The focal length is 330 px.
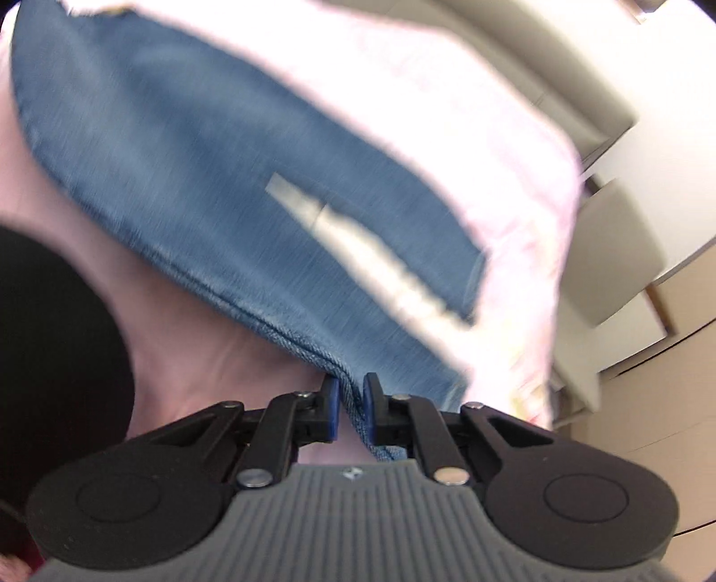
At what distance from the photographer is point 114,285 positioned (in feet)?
0.652

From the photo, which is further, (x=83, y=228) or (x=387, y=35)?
(x=387, y=35)

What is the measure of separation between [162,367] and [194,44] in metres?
0.577

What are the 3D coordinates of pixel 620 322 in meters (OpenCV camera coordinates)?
(1.092, 0.085, 1.055)

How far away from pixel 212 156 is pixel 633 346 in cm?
162.1

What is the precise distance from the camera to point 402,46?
73.7cm

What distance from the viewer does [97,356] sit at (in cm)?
17.1

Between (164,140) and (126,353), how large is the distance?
22.5cm

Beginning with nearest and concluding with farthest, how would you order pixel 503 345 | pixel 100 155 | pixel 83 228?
pixel 83 228 < pixel 100 155 < pixel 503 345

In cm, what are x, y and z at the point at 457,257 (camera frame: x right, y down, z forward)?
(13.3, -5.9, 42.7)

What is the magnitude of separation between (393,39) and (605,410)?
1.637 m

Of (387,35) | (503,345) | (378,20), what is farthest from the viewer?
(378,20)

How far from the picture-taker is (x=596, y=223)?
0.836m

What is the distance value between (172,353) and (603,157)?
1.484 metres

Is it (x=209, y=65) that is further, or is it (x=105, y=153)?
(x=209, y=65)

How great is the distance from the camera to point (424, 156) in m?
0.529

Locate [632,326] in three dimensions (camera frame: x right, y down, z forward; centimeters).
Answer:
(115.8, 10.3, 103.7)

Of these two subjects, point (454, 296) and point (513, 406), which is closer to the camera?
point (513, 406)

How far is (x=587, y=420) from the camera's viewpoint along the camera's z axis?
46.74 inches

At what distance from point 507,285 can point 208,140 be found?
17.38 inches

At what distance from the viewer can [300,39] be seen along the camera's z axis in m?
0.594

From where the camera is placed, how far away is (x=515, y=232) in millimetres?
552

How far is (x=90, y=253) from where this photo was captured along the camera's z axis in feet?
0.642
